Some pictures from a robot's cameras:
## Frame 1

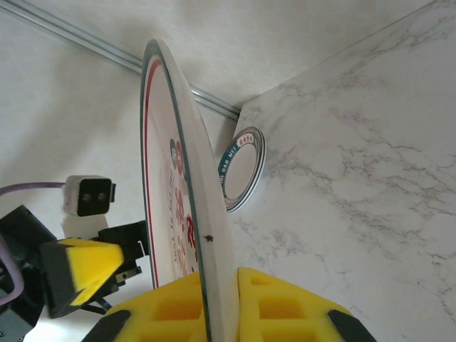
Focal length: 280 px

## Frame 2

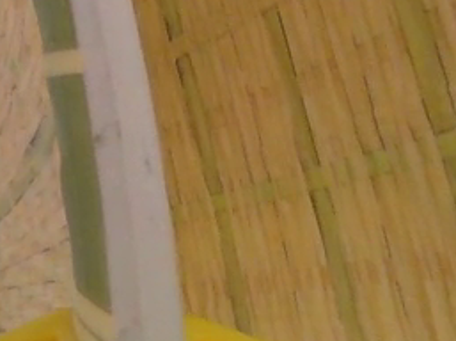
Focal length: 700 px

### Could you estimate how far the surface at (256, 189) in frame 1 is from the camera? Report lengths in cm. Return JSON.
{"result_cm": 57.8}

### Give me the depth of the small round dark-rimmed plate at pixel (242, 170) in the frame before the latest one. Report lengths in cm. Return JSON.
{"result_cm": 62.0}

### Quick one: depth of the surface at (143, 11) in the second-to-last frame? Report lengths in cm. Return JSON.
{"result_cm": 52.6}

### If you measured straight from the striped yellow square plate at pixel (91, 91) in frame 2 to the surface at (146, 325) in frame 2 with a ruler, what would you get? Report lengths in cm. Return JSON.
{"result_cm": 1.9}

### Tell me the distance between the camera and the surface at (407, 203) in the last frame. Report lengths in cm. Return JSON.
{"result_cm": 13.9}

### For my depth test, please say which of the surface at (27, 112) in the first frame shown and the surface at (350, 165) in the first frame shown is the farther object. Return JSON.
{"result": "surface at (27, 112) in the first frame shown"}

